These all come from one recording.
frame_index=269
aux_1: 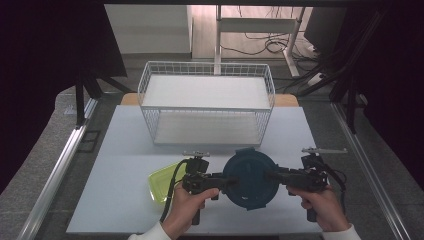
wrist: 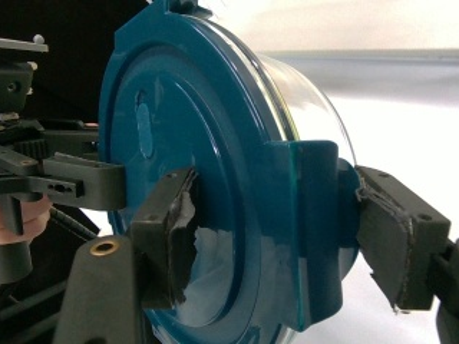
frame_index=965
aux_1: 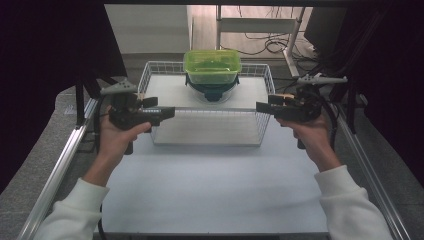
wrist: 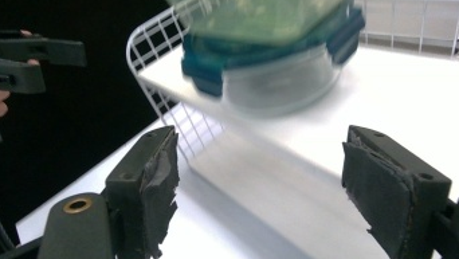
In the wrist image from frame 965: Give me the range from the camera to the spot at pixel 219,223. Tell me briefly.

Around 43.1 centimetres.

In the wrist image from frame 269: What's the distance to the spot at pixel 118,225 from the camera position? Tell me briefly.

Depth: 18.3 centimetres.

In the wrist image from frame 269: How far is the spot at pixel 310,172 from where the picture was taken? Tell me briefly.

Around 7.0 centimetres.

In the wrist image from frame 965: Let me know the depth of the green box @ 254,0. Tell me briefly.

The depth is 18.3 centimetres.

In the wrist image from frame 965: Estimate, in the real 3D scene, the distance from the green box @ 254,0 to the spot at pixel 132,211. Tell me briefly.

Straight line: 15.5 centimetres.

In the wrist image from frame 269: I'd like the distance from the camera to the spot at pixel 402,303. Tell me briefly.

Maybe 6.8 centimetres.

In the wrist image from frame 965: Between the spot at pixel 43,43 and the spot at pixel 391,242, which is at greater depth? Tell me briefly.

The spot at pixel 43,43 is the more distant one.

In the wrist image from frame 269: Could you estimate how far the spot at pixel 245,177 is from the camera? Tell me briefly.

About 8.2 centimetres from the camera.

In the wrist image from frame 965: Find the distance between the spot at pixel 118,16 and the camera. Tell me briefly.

Looks like 121.5 centimetres.

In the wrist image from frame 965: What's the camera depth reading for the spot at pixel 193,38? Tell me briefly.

Looks like 24.5 centimetres.

